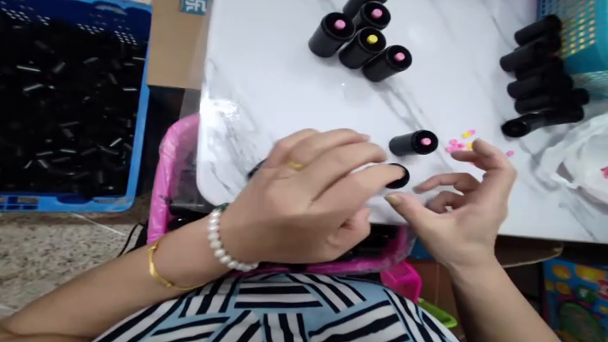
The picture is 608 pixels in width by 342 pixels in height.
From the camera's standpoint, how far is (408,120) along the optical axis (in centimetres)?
30.2

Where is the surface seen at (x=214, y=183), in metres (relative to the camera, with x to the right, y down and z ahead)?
(-0.076, 0.014, 0.242)

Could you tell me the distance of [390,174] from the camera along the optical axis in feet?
0.54

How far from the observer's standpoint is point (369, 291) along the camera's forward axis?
0.842 feet

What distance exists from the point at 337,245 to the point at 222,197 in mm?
112

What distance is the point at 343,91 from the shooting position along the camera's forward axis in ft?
0.90

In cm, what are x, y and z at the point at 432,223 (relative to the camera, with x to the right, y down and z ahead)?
(10.7, 5.7, 22.5)

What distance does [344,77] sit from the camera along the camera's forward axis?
278 mm

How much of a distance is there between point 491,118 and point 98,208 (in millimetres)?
720

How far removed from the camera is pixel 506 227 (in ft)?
1.20

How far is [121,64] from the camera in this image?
2.289ft

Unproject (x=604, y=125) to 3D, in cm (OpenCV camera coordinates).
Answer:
(36.3, -7.3, 31.8)

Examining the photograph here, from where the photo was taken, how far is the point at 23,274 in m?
0.83

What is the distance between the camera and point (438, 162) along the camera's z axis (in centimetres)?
31.5
